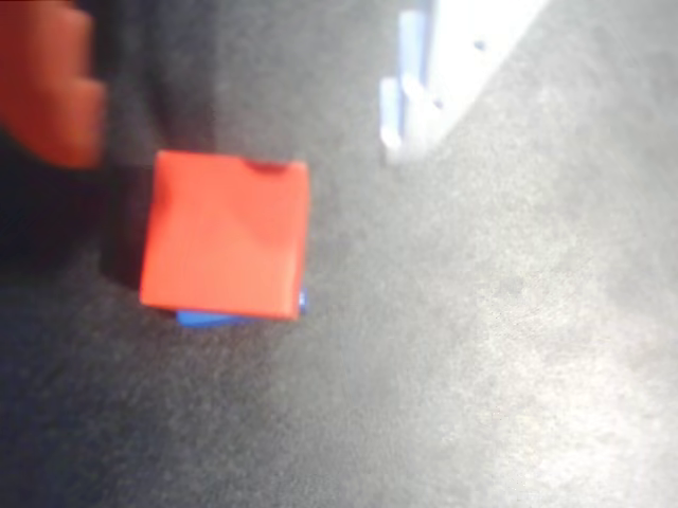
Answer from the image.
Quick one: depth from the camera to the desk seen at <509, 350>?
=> 11.6 cm.
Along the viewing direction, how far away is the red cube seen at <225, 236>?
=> 9.5 cm.
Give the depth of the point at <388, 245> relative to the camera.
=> 11.6 cm.
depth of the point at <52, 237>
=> 11.1 cm.
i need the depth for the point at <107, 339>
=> 11.0 cm.
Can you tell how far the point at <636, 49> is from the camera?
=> 12.1 cm.
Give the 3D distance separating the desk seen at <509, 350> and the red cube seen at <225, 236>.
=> 5.1 cm.
